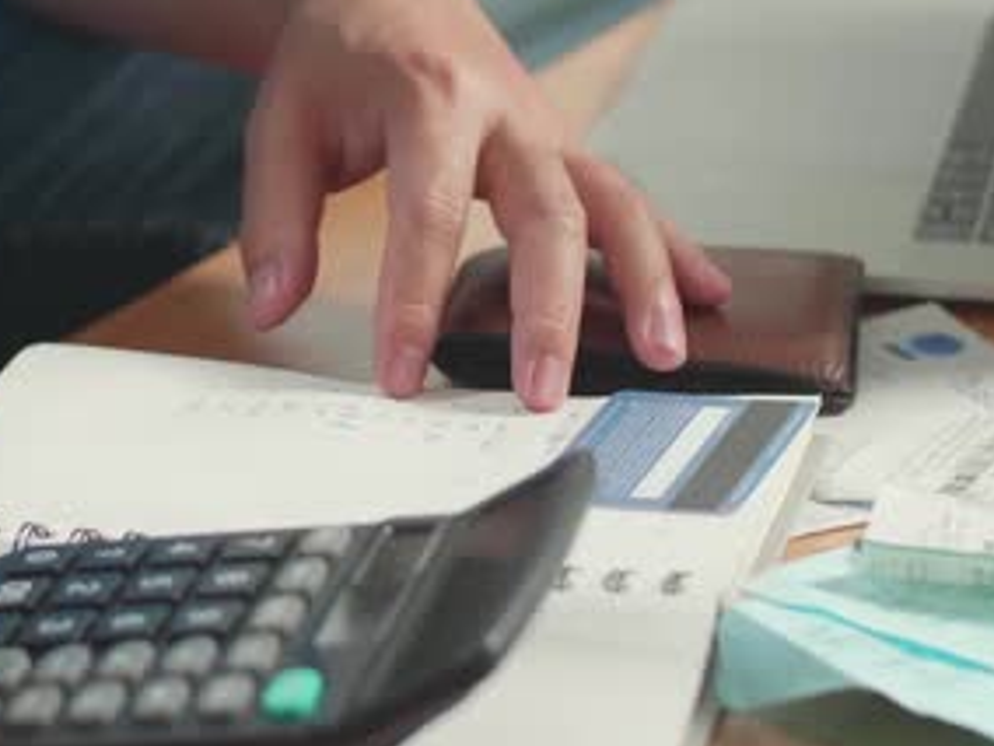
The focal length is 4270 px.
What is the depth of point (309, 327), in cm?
119.9
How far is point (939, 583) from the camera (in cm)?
99.2
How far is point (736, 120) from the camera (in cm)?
133.9
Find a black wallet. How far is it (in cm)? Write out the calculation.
Pixel: (726, 341)
Endpoints: (442, 330), (855, 327)
Apparent size = sqrt((855 - 442)^2 + (330 - 327)^2) = 413 px
Real size: about 11.0 cm
Distance = focal length * real size / apparent size = 4270 * 11.0 / 413 = 113.7 cm
